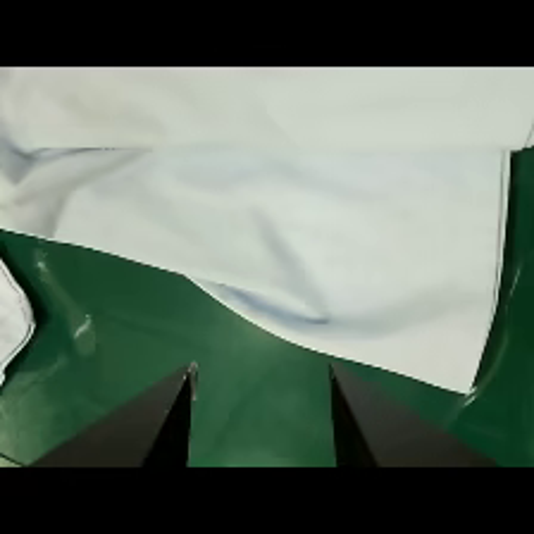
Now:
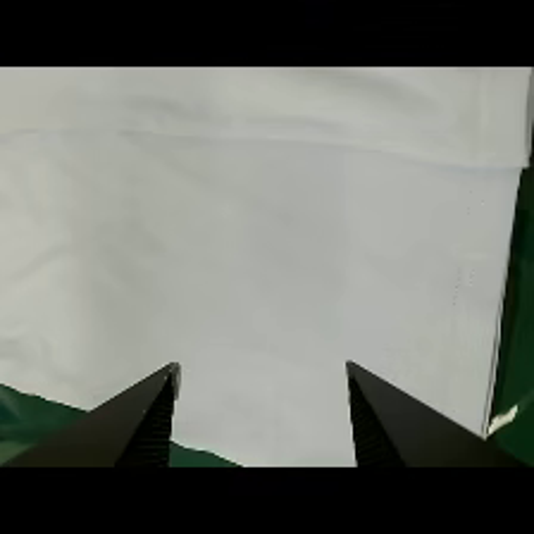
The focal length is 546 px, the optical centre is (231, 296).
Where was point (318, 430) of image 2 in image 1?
hidden
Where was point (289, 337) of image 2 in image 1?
[350, 306]
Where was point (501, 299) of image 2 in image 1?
out of view
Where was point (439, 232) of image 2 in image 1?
out of view
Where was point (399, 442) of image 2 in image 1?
on the gripper
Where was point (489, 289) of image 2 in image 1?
out of view
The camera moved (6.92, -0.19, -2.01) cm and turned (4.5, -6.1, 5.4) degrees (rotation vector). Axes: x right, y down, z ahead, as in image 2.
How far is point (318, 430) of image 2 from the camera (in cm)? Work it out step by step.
Same point in image 1: hidden, so can't triangulate
Estimated depth: about 33.8 cm
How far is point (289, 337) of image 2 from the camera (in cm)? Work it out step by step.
Same point in image 1: (350, 306)
Lens distortion: small
Without the rotation = (350, 306) rotated by (-4.5, 6.1, -5.4) degrees = (416, 336)
Disparity in x = 416 - 289 = 127 px
Pixels from centre = 416 - 231 = 185 px
Depth = (focal length * move right - pixels from centre * move ahead) / disparity = (546 * 6.92 - 185 * (-2.01)) / 127 = (3778.32 - (-371.85)) / 127 = 4150.17 / 127 = 32.7 cm
